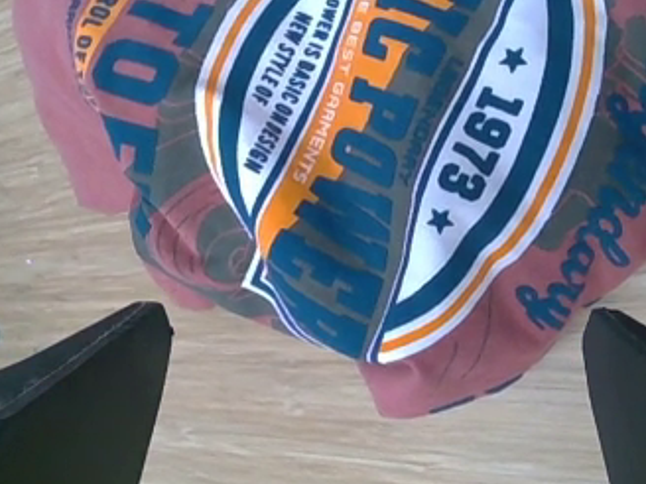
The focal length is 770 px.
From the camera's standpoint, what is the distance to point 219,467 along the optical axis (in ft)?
1.279

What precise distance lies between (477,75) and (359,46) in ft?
0.133

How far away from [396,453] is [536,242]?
13.7 cm

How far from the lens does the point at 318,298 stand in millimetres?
245

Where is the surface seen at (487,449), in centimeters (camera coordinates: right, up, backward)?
(6.3, -8.0, -29.3)

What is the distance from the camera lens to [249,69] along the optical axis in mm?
249

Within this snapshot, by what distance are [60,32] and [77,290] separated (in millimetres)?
188

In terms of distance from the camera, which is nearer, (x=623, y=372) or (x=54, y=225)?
(x=623, y=372)

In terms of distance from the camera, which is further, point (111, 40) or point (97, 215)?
point (97, 215)

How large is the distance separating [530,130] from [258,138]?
85mm

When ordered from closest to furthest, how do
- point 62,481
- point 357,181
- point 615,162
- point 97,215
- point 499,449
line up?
point 62,481 → point 615,162 → point 357,181 → point 499,449 → point 97,215

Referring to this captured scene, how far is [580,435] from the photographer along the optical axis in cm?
26.8

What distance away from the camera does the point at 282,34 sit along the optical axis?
0.816 ft

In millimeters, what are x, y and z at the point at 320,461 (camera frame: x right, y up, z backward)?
(-1, -98, -347)

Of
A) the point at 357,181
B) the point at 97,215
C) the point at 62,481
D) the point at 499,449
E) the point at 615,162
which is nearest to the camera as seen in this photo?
the point at 62,481

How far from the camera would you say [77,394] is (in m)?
0.110

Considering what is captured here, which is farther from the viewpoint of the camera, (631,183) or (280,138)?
(280,138)

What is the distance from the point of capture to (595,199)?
0.699 ft

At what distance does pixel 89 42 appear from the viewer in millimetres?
256

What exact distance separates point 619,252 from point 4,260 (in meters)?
0.373

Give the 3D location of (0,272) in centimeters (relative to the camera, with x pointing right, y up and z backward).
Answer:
(-19.2, -1.8, -47.7)

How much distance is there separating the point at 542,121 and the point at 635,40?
3.3 centimetres

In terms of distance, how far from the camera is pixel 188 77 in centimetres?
25.0
